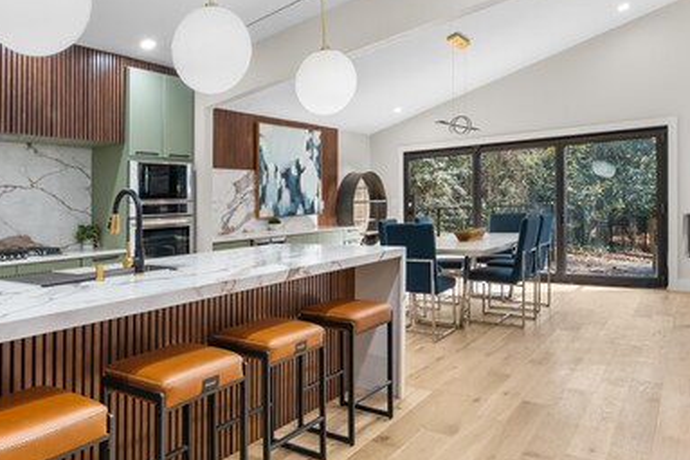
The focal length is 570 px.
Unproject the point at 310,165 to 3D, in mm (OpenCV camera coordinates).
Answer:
(-534, -922, 8339)

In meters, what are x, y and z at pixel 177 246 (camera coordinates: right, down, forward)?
(-1.47, 0.14, 4.82)

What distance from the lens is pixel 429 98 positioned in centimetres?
901

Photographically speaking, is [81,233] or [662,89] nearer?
[81,233]

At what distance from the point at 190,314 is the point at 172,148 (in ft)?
9.29

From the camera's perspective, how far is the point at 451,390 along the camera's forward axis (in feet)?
11.9

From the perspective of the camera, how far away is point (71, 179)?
14.6 ft

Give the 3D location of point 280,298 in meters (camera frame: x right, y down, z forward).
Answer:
(-0.34, 0.35, 2.89)

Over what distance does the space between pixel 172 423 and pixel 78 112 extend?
111 inches

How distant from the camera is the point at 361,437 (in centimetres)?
281

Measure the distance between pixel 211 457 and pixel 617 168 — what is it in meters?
7.59

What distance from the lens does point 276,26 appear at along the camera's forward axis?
15.5 feet

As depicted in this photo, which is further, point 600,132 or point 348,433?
point 600,132

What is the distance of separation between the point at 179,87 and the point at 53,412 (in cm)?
403

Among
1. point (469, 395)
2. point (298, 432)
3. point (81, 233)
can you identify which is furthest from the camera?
point (81, 233)

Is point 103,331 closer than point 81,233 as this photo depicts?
Yes

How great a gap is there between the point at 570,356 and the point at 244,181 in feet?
13.5

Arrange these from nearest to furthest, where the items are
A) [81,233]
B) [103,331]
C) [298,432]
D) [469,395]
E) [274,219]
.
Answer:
1. [103,331]
2. [298,432]
3. [469,395]
4. [81,233]
5. [274,219]

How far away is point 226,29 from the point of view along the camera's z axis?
7.53 ft

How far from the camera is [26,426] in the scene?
124 cm

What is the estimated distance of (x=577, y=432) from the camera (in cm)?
305

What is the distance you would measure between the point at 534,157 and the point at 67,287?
805 centimetres

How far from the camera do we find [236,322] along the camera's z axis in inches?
102
